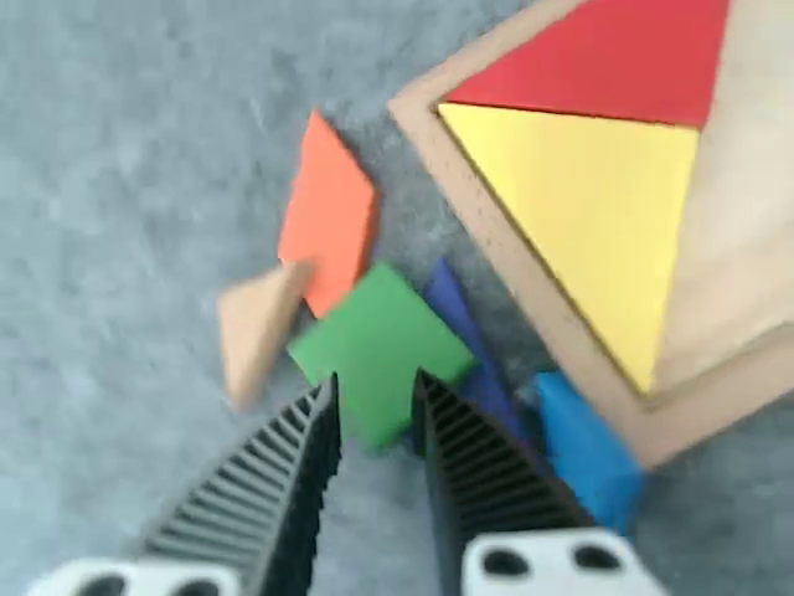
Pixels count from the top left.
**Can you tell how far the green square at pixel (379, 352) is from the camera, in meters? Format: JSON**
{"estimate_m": 0.138}

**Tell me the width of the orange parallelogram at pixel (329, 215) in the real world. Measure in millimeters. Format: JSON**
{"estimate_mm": 27}

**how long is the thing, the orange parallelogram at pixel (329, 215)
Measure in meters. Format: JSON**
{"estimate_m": 0.048}

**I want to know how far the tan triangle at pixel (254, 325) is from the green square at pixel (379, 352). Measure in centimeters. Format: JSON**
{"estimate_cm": 4.1}

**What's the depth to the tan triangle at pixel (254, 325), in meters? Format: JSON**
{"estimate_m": 0.158}

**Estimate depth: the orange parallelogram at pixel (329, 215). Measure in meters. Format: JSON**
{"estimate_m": 0.158}

